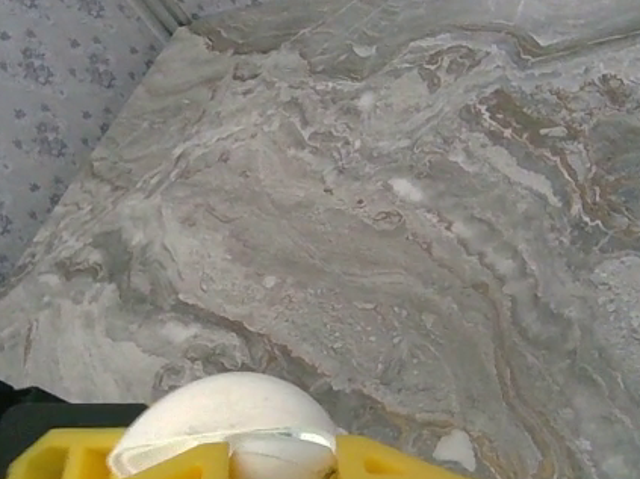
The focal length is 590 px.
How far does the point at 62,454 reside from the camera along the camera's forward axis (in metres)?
0.132

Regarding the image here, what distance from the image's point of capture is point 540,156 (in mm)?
370

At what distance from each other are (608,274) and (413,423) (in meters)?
0.125

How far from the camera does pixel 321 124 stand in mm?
496

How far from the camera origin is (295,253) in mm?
424

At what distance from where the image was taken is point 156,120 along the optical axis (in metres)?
0.652

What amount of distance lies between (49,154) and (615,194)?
0.618 metres

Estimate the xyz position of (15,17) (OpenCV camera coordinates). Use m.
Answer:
(-0.349, -0.256, 0.654)

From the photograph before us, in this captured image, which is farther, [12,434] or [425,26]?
[425,26]

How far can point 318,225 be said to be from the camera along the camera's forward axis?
16.87 inches

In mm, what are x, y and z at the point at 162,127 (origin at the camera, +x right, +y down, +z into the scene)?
(-172, -122, 636)

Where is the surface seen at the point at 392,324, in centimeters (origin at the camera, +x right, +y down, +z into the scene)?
(4.2, 5.0, 35.1)

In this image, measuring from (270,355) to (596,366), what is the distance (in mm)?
190

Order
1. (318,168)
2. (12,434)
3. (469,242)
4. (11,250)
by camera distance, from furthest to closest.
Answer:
1. (11,250)
2. (318,168)
3. (469,242)
4. (12,434)

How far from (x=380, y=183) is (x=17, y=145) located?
47.1 cm

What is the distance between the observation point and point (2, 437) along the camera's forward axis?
0.134 metres

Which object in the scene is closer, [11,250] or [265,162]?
[265,162]

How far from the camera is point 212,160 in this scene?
54.6 centimetres

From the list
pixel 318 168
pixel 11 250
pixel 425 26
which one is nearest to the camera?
pixel 318 168

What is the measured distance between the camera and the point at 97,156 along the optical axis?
67.3cm

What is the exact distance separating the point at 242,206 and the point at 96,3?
0.428 m

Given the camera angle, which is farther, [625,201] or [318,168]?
[318,168]

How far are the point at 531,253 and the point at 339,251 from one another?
0.125 meters
